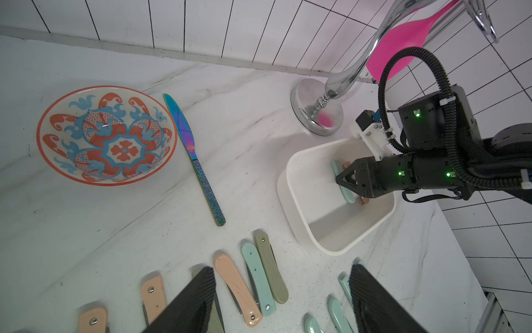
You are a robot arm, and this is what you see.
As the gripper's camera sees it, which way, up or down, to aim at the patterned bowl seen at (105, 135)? up
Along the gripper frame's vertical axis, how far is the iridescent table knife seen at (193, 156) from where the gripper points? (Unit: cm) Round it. down 3
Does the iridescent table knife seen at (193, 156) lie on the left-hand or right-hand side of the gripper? left
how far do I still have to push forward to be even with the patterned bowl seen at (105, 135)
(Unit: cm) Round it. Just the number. 18
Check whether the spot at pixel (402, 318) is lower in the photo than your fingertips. yes
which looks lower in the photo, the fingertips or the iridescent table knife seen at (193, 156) the fingertips
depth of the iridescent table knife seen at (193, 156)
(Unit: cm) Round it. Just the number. 29
